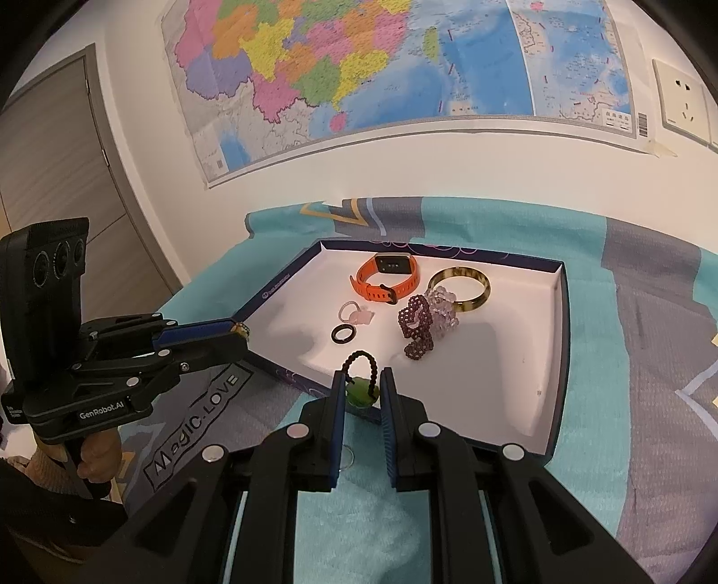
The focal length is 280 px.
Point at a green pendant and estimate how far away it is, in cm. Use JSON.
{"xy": [357, 388], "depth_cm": 12.7}
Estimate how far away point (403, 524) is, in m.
0.121
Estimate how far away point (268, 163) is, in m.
0.478
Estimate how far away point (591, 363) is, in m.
0.154
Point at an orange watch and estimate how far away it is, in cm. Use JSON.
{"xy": [382, 262], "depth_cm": 30.3}
